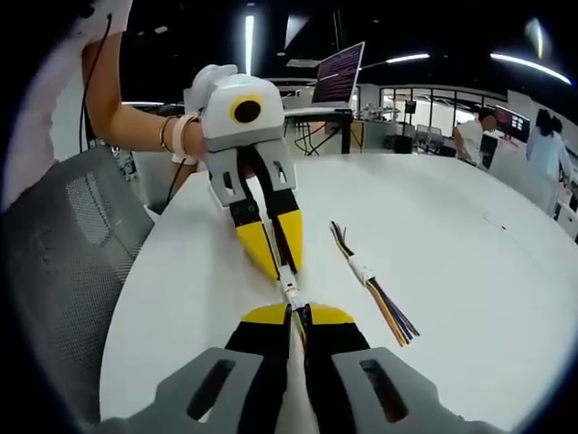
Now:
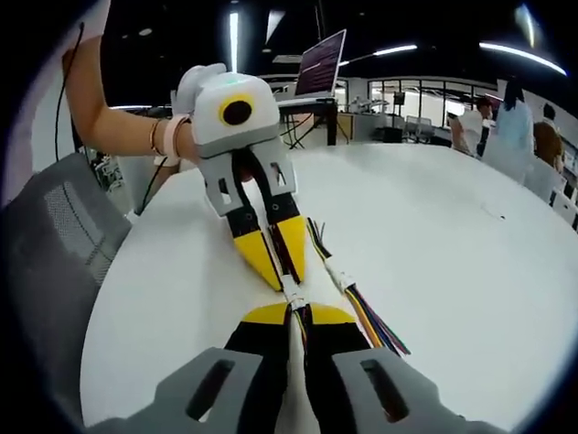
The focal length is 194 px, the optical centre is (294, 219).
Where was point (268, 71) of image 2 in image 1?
[281, 75]
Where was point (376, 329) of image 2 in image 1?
[394, 316]
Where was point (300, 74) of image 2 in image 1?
[317, 82]
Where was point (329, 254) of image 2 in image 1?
[352, 253]
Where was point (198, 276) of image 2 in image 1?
[234, 268]
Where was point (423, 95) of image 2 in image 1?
[434, 104]
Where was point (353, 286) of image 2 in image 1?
[373, 278]
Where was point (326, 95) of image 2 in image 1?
[343, 106]
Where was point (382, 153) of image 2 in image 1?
[393, 162]
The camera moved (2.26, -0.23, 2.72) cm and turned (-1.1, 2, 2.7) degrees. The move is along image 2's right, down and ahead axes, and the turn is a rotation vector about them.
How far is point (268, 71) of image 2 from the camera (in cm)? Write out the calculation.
Match in image 1: (281, 75)
Lens distortion: too large to triangulate
Depth by eye ≈ 444.3 cm
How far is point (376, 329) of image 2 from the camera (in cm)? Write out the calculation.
Match in image 1: (394, 316)
Lens distortion: too large to triangulate
Depth by eye ≈ 10.1 cm
